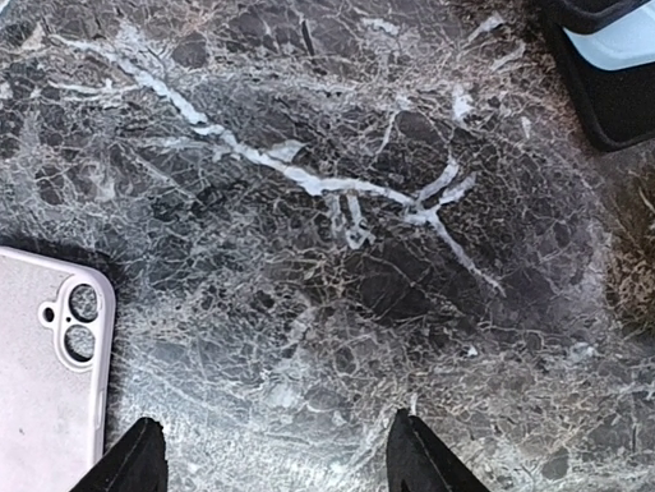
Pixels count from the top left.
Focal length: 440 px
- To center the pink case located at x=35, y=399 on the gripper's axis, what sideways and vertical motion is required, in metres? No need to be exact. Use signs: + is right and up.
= [-0.11, -0.06]
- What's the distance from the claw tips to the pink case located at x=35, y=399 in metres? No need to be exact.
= 0.14
